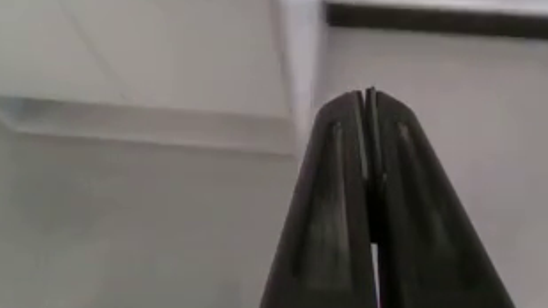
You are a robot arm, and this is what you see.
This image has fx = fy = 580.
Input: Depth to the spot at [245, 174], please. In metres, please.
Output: Roughly 1.141 metres from the viewpoint.
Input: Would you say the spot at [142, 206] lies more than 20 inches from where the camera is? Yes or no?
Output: Yes
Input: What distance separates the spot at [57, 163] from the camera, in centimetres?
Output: It's roughly 118.3 centimetres from the lens.
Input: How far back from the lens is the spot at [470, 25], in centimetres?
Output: Roughly 119.0 centimetres from the viewpoint.
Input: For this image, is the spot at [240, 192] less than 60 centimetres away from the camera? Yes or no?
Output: No
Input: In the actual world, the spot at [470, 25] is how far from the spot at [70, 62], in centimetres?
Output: 79.0 centimetres
